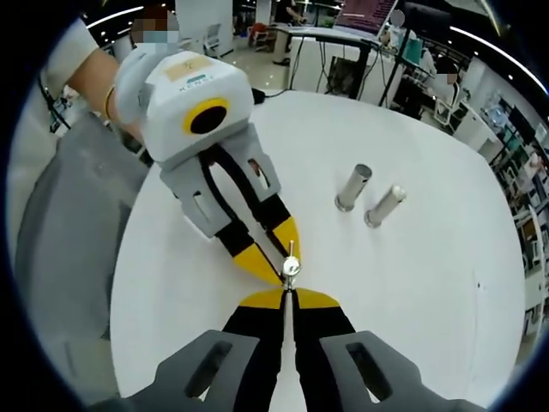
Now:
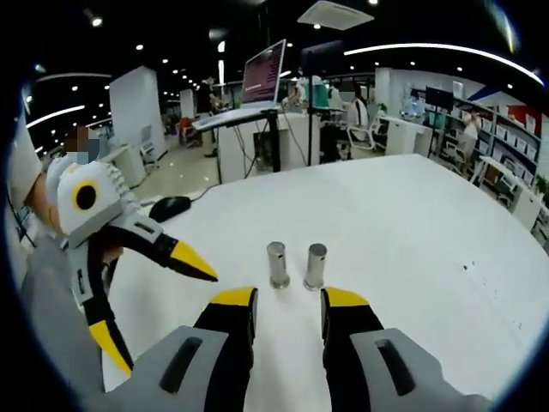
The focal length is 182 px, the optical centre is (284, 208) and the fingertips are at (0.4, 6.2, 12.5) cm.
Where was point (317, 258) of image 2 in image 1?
[395, 199]
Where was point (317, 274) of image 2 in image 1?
[382, 214]
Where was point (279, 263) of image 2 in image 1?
[358, 186]
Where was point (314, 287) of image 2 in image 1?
[372, 223]
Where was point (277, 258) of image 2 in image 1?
[360, 181]
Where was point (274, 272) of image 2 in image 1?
[344, 193]
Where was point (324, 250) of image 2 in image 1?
[404, 195]
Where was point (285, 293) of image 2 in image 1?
[346, 216]
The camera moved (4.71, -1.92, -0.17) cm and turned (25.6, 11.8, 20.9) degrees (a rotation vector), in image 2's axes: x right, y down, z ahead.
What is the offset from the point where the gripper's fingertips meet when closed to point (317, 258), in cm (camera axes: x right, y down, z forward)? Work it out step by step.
In image 1: (395, 199)
Lens distortion: too large to triangulate
Estimated depth: about 17.5 cm
Right of the camera: about 3.3 cm
Down from the camera: about 5.0 cm
Offset = (right, down, depth) - fingertips = (3.3, 5.0, 17.5) - (0.4, 6.2, 12.5) = (2.9, -1.2, 5.0) cm
Between the fingers? no
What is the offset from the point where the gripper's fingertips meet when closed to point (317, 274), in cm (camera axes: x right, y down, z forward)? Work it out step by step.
In image 1: (382, 214)
Lens distortion: too large to triangulate
Estimated depth: about 18.9 cm
Right of the camera: about 3.7 cm
Down from the camera: about 7.2 cm
Offset = (right, down, depth) - fingertips = (3.7, 7.2, 18.9) - (0.4, 6.2, 12.5) = (3.3, 1.0, 6.4) cm
Between the fingers? no
